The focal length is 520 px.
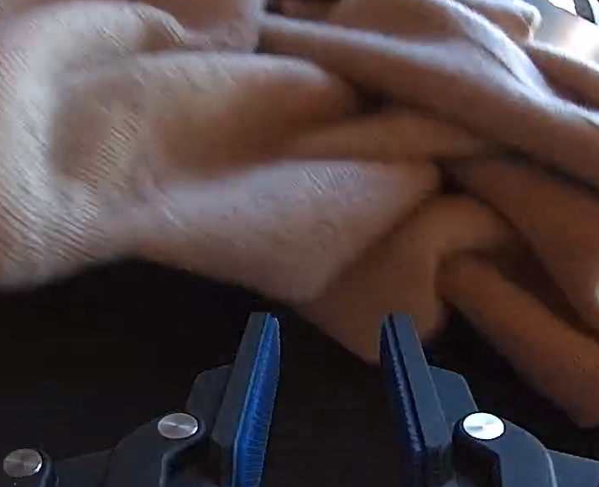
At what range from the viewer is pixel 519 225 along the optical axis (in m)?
0.172

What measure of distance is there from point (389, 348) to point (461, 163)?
0.093 meters

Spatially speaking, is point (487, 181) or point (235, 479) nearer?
point (235, 479)

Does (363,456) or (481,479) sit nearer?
(481,479)

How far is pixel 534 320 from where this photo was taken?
0.175 m

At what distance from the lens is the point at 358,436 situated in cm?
17.8

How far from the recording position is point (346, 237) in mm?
160

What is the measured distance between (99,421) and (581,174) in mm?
178

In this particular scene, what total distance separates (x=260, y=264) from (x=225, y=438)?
0.078 meters

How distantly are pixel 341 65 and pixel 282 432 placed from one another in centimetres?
12.8

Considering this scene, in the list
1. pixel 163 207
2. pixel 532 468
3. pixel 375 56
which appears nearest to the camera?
pixel 532 468

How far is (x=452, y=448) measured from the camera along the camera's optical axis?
3.05 inches

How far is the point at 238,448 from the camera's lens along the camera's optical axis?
79 mm

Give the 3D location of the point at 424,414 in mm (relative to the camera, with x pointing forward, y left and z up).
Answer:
(85, -21, -30)

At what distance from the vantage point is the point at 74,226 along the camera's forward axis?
0.125 metres

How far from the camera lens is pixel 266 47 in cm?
17.7

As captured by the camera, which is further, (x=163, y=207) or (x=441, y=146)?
(x=441, y=146)

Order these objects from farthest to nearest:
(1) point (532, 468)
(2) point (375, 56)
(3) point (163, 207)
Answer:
(2) point (375, 56) > (3) point (163, 207) > (1) point (532, 468)

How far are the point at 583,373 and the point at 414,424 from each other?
5.11 inches

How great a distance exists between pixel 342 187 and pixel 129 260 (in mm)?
77

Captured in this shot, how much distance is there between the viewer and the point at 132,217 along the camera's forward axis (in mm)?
135

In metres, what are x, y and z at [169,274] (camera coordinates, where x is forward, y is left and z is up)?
(0.177, 0.045, -0.011)

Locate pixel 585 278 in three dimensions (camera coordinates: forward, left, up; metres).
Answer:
(0.162, -0.101, -0.014)
